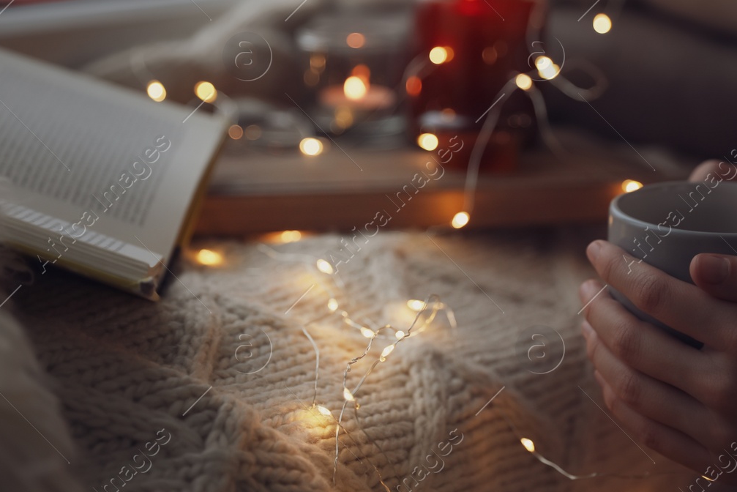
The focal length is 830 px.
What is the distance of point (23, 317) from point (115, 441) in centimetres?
10

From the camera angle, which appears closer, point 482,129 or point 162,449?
point 162,449

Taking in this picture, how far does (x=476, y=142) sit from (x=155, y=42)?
0.59m

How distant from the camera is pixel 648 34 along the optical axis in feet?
2.82

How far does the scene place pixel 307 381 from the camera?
0.48 m

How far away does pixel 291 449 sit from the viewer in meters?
0.41

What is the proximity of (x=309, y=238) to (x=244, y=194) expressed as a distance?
2.5 inches

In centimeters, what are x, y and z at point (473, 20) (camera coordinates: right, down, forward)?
(10, -21, 77)

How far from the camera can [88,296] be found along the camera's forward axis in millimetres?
487

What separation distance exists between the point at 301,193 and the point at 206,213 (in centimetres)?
8

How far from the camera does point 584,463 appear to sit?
1.76 ft

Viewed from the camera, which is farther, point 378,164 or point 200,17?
point 200,17

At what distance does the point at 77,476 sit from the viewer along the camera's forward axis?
370 millimetres

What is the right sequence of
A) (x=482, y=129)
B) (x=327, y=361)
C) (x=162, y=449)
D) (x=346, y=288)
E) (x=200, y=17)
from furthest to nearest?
(x=200, y=17)
(x=482, y=129)
(x=346, y=288)
(x=327, y=361)
(x=162, y=449)

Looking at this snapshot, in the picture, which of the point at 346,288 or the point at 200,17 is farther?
the point at 200,17

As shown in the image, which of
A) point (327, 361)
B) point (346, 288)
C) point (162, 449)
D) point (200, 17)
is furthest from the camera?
point (200, 17)

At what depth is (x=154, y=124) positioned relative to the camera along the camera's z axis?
652 millimetres

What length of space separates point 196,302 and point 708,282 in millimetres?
287

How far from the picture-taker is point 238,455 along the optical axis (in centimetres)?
39

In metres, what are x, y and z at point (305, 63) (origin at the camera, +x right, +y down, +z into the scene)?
(-0.07, -0.20, 0.90)

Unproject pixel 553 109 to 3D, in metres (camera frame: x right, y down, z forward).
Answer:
(0.20, -0.15, 0.89)

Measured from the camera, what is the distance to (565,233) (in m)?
0.71

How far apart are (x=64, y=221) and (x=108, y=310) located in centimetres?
7
